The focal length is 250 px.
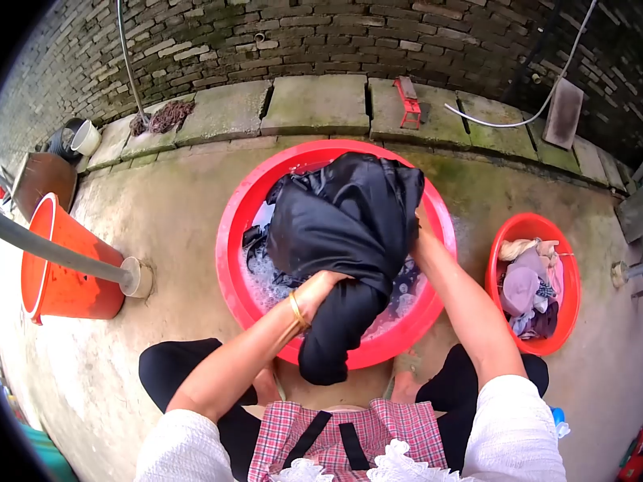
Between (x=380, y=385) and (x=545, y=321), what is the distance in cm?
65.0

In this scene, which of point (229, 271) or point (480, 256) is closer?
point (229, 271)

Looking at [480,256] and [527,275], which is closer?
[527,275]

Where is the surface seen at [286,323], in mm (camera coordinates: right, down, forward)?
(-48, 110, 316)

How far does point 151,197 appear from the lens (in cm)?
102.2

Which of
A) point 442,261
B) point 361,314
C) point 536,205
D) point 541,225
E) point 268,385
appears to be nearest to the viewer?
point 361,314

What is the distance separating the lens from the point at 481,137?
999 millimetres

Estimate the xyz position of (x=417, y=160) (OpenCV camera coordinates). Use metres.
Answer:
(0.424, -0.363, 1.008)

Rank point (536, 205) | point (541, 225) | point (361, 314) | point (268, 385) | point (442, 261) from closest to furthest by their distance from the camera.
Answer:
point (361, 314), point (442, 261), point (268, 385), point (541, 225), point (536, 205)

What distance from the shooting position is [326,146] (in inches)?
33.96

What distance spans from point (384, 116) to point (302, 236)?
914mm

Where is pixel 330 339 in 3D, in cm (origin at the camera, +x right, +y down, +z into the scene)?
(1.0, 12.5, 29.7)

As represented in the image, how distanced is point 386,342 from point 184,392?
54.0cm

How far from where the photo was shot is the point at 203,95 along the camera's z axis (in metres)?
1.159

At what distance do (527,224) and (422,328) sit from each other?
619mm

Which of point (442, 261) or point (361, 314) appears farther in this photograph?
point (442, 261)

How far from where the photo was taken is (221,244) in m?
0.696

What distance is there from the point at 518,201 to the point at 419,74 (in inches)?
34.45

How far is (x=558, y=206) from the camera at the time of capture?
90.8cm

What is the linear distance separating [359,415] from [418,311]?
1.115 ft

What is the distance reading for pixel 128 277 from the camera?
2.473 ft

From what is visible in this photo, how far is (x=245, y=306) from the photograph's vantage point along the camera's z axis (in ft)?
2.120

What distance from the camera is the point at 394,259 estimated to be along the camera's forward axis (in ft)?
1.042
